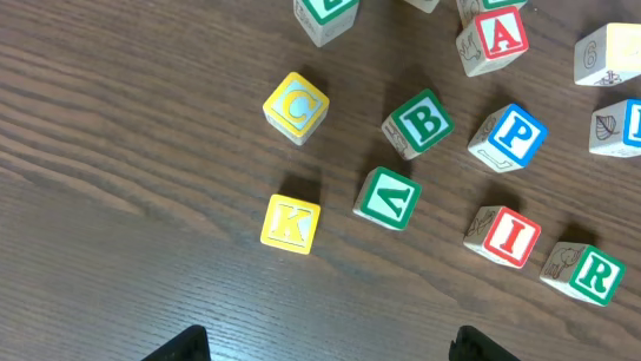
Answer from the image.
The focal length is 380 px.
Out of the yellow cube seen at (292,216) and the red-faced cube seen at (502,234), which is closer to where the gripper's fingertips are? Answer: The yellow cube.
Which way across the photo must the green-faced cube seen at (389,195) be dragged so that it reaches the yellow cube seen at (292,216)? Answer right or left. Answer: Left.
